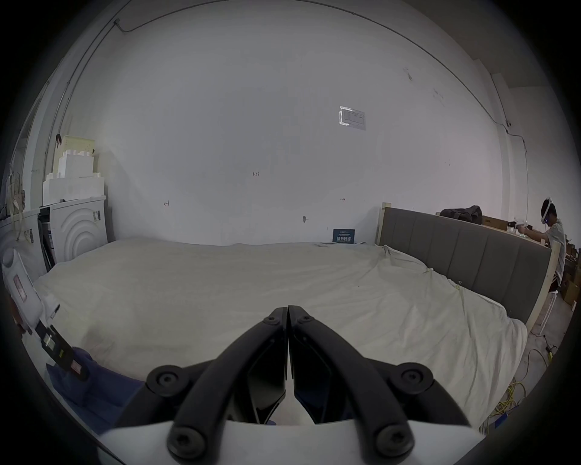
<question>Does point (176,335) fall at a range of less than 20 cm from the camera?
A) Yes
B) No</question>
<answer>B</answer>
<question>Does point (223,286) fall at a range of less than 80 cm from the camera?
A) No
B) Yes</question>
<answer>B</answer>
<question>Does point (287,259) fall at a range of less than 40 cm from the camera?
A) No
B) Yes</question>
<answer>A</answer>
